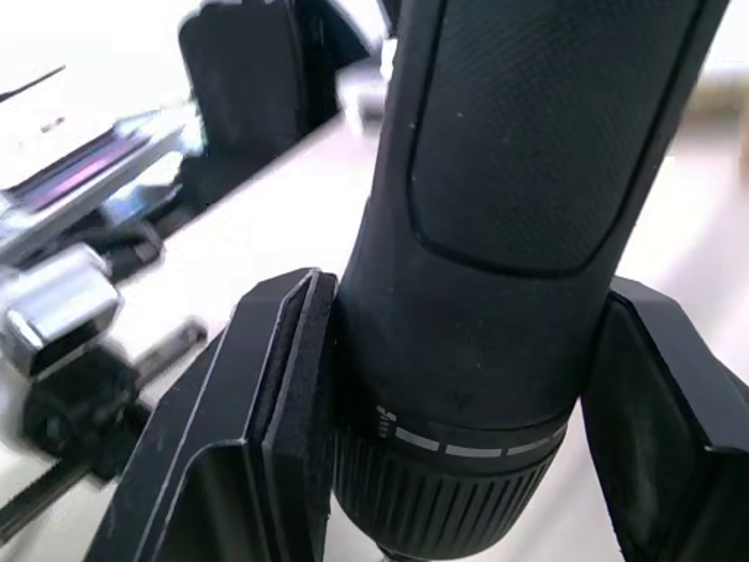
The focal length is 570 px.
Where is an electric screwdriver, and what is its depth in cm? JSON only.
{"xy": [555, 46], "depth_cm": 5.6}
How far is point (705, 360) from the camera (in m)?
0.07
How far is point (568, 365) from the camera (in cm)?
7.6
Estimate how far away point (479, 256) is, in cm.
6.6
